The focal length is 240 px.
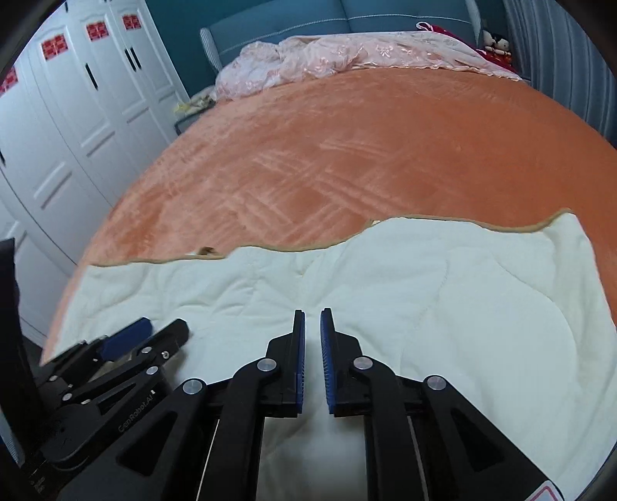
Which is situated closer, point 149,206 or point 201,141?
point 149,206

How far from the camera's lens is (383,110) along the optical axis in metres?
0.419

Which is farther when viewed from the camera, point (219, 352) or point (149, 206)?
point (149, 206)

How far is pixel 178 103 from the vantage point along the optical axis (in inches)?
54.96

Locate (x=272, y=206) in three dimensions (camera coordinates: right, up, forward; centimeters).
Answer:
(-4.5, 6.6, 29.3)

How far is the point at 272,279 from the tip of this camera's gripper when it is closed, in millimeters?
56

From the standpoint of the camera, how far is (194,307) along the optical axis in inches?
6.94

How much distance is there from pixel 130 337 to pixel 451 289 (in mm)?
221

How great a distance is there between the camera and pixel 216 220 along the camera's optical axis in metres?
0.312

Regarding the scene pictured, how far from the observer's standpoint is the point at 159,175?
21.06 inches

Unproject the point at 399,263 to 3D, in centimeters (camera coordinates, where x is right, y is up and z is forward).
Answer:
(5.4, -0.3, 13.6)

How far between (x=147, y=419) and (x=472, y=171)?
0.356 metres

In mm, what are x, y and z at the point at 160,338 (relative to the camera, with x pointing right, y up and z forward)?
(-97, -51, 129)

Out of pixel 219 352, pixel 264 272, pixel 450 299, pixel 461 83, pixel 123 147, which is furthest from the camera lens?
pixel 123 147

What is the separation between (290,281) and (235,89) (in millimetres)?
1255

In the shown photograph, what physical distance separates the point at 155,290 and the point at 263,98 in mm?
924

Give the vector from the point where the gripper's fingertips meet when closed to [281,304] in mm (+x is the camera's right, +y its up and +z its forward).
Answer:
(-19, 6, 27)

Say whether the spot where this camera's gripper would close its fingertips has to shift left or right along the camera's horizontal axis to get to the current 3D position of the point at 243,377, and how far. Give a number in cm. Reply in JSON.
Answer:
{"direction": "left", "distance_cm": 2.2}

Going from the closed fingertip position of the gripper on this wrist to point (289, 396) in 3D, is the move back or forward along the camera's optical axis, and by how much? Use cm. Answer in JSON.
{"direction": "back", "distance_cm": 6.3}

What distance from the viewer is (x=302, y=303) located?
0.498 ft

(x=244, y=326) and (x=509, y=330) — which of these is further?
(x=244, y=326)

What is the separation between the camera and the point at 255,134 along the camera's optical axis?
0.494m

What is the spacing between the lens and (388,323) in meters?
0.115

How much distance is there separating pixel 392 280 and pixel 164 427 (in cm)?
12.9

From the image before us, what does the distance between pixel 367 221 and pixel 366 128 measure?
23.9 centimetres

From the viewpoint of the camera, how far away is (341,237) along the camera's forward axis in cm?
22.9

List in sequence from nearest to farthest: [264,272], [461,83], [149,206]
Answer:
[264,272]
[149,206]
[461,83]
